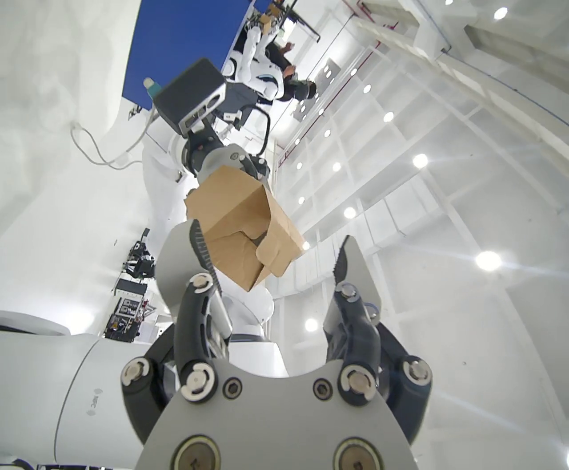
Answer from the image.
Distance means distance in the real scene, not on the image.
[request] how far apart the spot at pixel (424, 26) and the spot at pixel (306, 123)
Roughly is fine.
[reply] 467 cm
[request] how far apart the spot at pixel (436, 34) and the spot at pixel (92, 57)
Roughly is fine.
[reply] 689 cm
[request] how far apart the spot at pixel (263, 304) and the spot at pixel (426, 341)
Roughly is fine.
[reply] 428 cm
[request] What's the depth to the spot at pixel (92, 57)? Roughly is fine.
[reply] 29 cm
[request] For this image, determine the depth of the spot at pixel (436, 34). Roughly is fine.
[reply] 418 cm
